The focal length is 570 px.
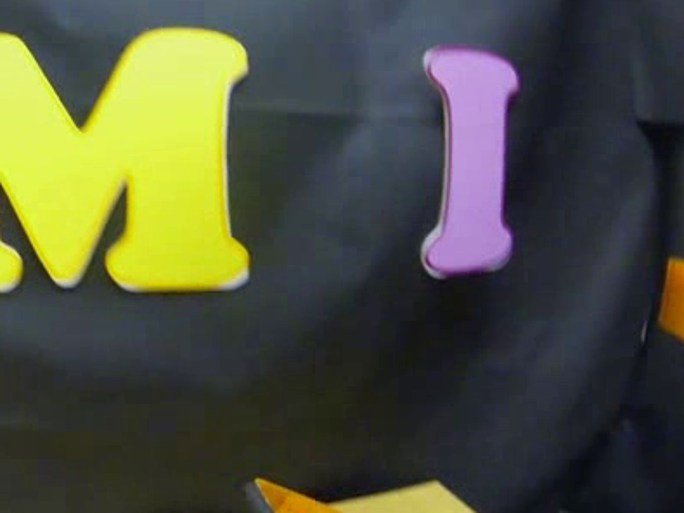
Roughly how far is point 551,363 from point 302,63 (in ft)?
1.931

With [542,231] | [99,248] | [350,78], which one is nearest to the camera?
[99,248]

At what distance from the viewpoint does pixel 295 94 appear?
1.851 ft

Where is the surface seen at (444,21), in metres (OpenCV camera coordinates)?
(0.155, -0.324, 0.639)

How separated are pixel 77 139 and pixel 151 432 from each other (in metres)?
0.355

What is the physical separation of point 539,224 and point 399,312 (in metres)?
0.266

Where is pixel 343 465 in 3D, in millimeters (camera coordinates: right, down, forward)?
(21, 298, 668)

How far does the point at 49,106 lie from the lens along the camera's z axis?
17.67 inches

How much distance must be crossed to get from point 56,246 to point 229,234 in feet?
0.569

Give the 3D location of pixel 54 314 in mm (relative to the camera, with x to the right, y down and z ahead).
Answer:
(-271, 65, 469)

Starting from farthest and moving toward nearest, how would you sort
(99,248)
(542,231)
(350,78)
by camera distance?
(542,231) > (350,78) > (99,248)

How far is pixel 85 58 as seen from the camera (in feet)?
1.526

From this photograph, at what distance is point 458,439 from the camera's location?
752 millimetres

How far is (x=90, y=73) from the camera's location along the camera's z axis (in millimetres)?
469

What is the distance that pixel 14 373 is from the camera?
455mm

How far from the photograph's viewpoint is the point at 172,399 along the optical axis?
1.757ft

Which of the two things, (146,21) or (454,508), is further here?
(454,508)

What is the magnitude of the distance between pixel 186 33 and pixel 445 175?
0.346 metres

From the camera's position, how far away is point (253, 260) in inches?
21.97

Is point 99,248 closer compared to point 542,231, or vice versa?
point 99,248

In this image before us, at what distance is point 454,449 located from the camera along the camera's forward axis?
0.754m

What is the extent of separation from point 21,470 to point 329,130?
1.761 feet

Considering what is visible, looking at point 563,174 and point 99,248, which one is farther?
point 563,174
